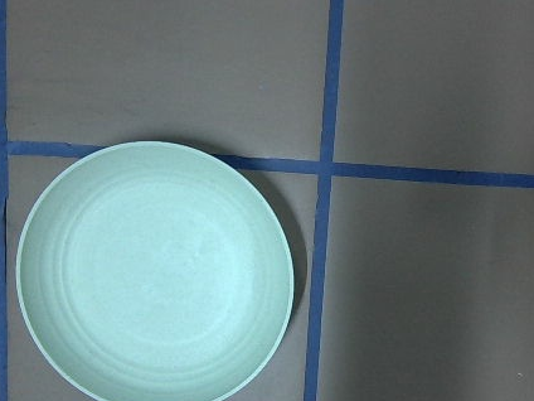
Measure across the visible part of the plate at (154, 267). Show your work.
True span ~ 20.1 cm
Edges: (17, 278), (292, 278)
Span in the image = 292 - 17 = 275 px
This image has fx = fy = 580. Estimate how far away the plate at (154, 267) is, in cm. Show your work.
Distance = focal length * true span / span in the image = 580 * 20.1 / 275 = 42.4 cm
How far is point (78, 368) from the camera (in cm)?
43.7
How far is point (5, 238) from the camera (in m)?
0.45
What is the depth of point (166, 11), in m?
0.42
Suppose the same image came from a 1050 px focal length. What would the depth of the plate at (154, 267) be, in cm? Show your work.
Distance = focal length * true span / span in the image = 1050 * 20.1 / 275 = 76.7 cm
